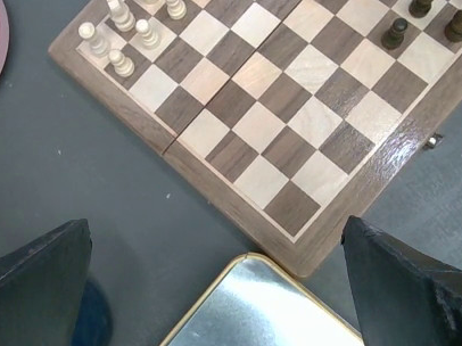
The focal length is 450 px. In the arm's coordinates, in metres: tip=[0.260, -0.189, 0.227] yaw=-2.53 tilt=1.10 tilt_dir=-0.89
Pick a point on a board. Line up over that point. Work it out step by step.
Board: at (270, 93)
Going straight down, the gripper lands at: (249, 253)
Error right in the image ≈ 0.016 m
Error up in the image ≈ 0.123 m
Image right, in the arm's axes = (cos(yaw), sin(yaw)) = (cos(-2.53), sin(-2.53)) = (-0.819, -0.574)
Image up, in the arm's axes = (-sin(yaw), cos(yaw)) = (0.574, -0.819)
Move = error right × image right + error up × image up = 0.016 × (-0.819, -0.574) + 0.123 × (0.574, -0.819) = (0.057, -0.110) m
Goal = tip + move = (0.260, -0.189) + (0.057, -0.110) = (0.317, -0.299) m
Distance to move = √(0.057² + (-0.110)²) = 0.124 m
Lined up before moving (within 0.02 m)? 0.124 ≥ 0.02, so no
